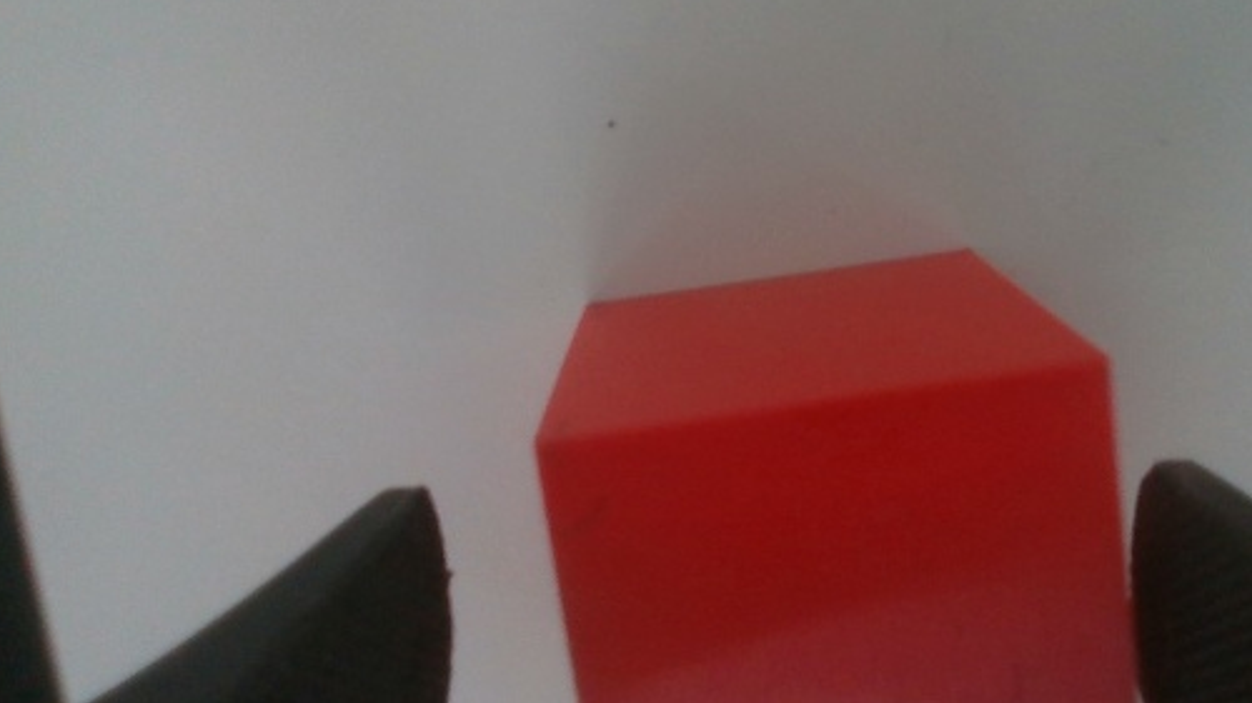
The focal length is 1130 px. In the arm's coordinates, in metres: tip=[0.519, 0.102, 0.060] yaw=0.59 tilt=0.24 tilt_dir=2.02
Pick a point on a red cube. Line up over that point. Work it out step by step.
Red cube: pixel (830, 474)
Going straight down, the gripper lands at: (809, 555)
Gap right in the image ≈ 0.002 m
Gap up in the image ≈ 0.013 m
Image right, in the arm's axes = (cos(yaw), sin(yaw)) = (cos(0.59), sin(0.59)) = (0.831, 0.556)
Image up, in the arm's axes = (-sin(yaw), cos(yaw)) = (-0.556, 0.831)
Move = gap right × image right + gap up × image up = 0.002 × (0.831, 0.556) + 0.013 × (-0.556, 0.831) = (-0.006, 0.012) m
New position = tip + move = (0.519, 0.102) + (-0.006, 0.012) = (0.513, 0.114) m
Distance to move = √((-0.006)² + 0.012²) = 0.013 m
Lined up before the move (within 0.02 m)? 0.013 < 0.02, so yes
